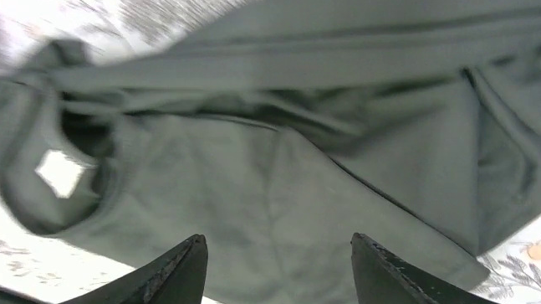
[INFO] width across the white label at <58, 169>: 3.0cm
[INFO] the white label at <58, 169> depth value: 25.7cm
